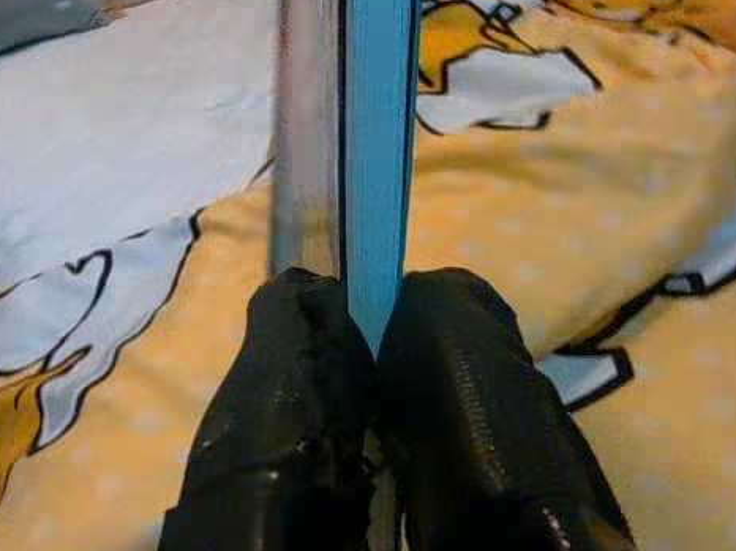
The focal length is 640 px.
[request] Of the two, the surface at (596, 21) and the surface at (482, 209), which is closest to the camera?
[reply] The nearer one is the surface at (482, 209).
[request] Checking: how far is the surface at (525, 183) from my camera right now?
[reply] It's about 31.1 cm away.
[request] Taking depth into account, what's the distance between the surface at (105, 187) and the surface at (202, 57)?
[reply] Roughly 34.3 cm.
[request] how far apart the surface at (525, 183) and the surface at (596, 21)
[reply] Roughly 37.9 cm in a straight line.
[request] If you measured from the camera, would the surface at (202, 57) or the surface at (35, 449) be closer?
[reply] the surface at (35, 449)
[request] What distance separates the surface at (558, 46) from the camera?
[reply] Depth: 46.2 cm.
